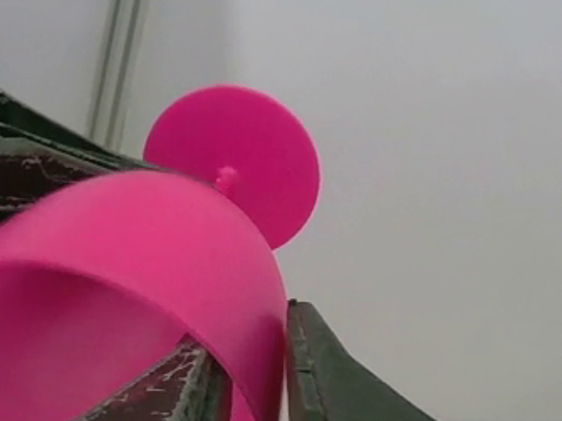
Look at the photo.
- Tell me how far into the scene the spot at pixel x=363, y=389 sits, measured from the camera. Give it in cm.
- I'd estimate 9.3 centimetres.
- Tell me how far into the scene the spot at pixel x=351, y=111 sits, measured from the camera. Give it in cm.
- I'd estimate 59.9 centimetres.
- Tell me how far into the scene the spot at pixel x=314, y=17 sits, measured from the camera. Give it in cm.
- I'd estimate 61.7 centimetres.
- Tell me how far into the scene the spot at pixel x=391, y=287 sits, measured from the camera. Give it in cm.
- I'd estimate 58.5 centimetres.
